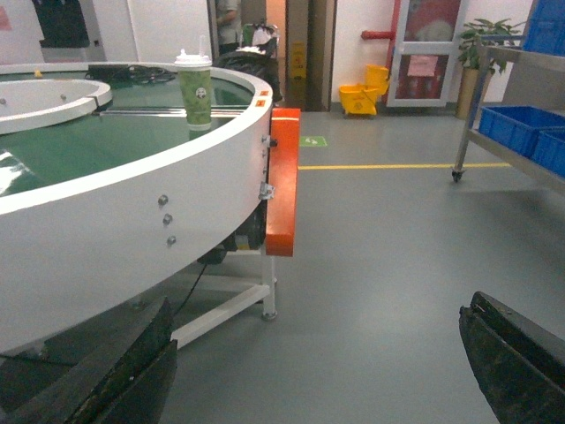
Verify: the surface at column 131, row 205 has smaller depth from the camera than the surface at column 510, row 345. Reply YES or NO.
NO.
Verify: the surface at column 480, row 313 has smaller depth from the camera than the surface at column 546, row 49. Reply YES or NO.
YES.
Verify: the surface at column 267, row 176 has smaller depth from the camera than the surface at column 65, row 191. Reply YES or NO.
NO.
depth from camera for the surface at column 282, row 146
[inches] No need to be exact.
40 inches.
